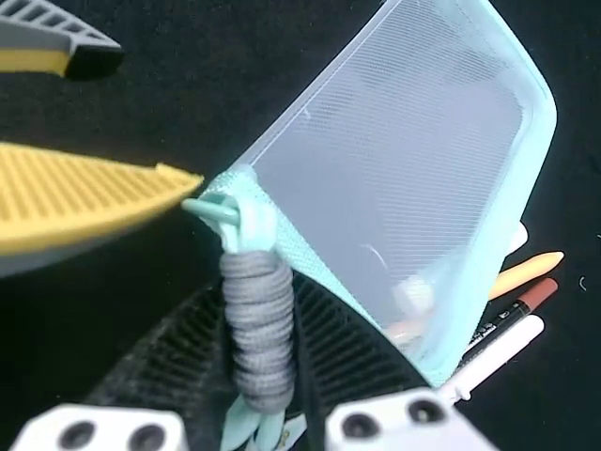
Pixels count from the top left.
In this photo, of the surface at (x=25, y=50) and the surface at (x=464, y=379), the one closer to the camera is the surface at (x=25, y=50).
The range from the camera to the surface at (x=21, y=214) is nine centimetres.
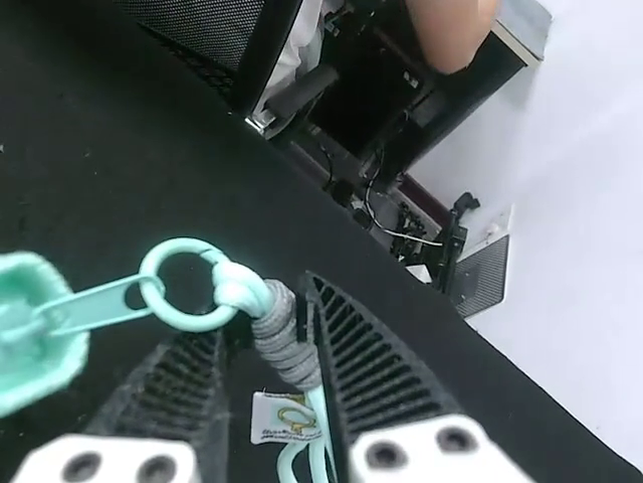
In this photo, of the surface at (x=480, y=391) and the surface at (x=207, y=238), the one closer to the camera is the surface at (x=207, y=238).
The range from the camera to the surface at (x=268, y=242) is thirty-six centimetres.
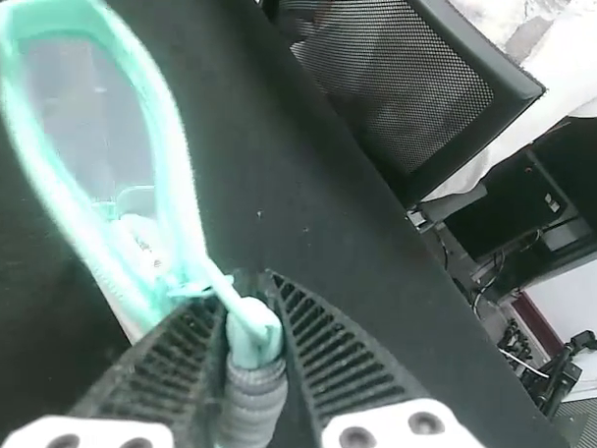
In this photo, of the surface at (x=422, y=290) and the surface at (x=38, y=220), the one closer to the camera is the surface at (x=38, y=220).
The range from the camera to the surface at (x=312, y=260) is forty-one centimetres.
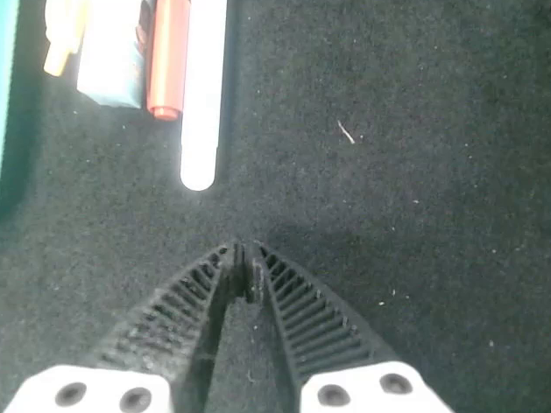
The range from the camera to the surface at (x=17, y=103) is fifteen centimetres.
